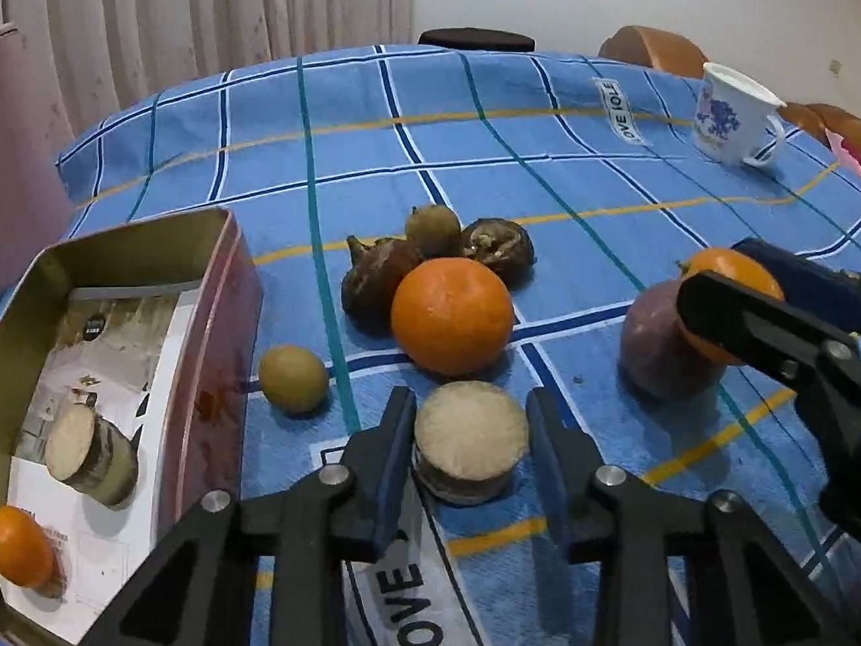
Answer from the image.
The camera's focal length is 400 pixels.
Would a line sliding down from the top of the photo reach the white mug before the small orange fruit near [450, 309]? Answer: Yes
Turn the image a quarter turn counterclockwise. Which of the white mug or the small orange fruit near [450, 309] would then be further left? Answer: The white mug
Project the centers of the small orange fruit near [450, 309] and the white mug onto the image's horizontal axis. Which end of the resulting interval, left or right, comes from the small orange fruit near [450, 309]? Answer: Left
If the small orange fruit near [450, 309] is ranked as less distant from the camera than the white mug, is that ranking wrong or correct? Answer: Correct
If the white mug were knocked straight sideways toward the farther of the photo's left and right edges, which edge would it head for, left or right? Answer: Left
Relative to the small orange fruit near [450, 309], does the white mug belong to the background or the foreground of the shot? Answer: The background
